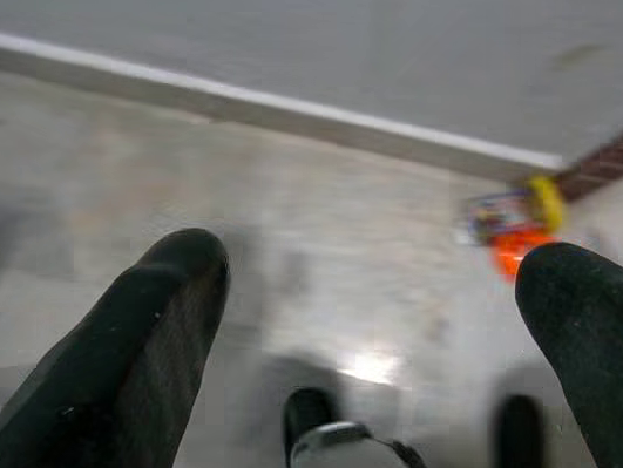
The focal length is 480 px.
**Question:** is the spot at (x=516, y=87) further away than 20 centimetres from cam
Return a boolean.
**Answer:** True

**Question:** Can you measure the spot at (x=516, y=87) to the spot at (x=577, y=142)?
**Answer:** It's about 13.9 centimetres.

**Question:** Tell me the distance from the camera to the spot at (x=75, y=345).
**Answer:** I'd estimate 6.4 centimetres.

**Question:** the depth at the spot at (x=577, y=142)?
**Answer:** Roughly 57.8 centimetres.

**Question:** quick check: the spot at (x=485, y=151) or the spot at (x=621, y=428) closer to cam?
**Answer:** The spot at (x=621, y=428) is nearer the lens.

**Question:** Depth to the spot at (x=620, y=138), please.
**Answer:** I'd estimate 51.5 centimetres.

